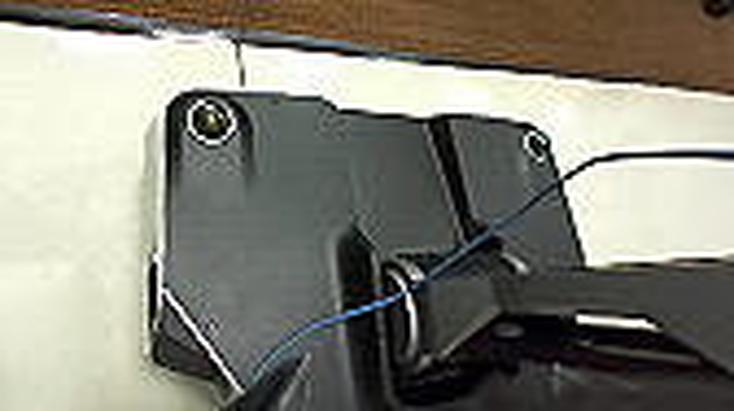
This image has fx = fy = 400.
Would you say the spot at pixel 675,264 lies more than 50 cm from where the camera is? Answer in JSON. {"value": false}
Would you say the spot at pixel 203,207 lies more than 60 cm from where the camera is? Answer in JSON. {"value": false}
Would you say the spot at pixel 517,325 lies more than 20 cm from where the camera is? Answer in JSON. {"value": true}
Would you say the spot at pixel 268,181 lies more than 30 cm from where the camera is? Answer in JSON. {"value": true}
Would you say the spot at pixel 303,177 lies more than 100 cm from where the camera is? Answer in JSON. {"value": false}
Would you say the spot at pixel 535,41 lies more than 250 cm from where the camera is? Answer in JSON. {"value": false}
